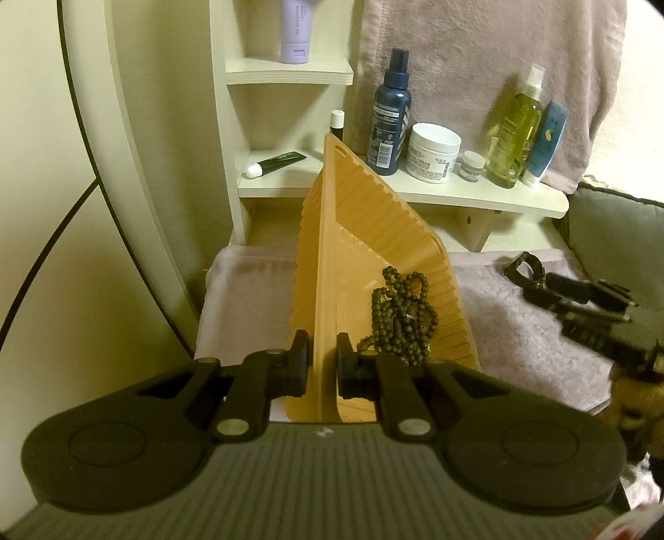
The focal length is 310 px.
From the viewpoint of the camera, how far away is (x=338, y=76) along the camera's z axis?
0.25 metres

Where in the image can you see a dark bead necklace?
(401, 314)

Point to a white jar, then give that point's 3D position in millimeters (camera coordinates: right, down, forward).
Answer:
(434, 151), at (127, -132, 331)

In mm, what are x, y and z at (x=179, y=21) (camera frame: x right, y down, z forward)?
(-174, -289, 252)

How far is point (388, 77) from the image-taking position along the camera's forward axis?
0.28 meters

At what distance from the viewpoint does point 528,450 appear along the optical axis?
4.5cm

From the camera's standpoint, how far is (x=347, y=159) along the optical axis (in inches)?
10.72

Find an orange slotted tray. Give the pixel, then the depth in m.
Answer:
[353, 232], 0.340 m

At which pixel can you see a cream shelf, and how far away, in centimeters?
(415, 186), 35.4 centimeters

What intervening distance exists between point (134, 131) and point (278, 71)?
10.06 inches

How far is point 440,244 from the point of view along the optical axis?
370 millimetres

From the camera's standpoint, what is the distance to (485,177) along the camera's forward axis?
38.9 cm

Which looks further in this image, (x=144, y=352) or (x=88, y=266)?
(x=144, y=352)

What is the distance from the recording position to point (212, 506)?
0.04 m

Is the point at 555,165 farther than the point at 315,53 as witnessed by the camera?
Yes

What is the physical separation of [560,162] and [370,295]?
0.41 meters

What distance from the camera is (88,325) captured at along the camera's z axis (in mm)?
324

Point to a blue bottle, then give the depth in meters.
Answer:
(390, 111), 0.303 meters

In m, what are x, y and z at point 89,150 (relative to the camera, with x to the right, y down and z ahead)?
(-0.312, -0.150, 0.302)

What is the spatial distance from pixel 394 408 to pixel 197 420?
49mm

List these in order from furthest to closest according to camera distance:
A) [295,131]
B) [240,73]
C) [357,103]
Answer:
[295,131]
[357,103]
[240,73]

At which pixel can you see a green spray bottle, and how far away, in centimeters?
[515, 132], 32.5 centimeters

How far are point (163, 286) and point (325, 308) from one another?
0.49 meters
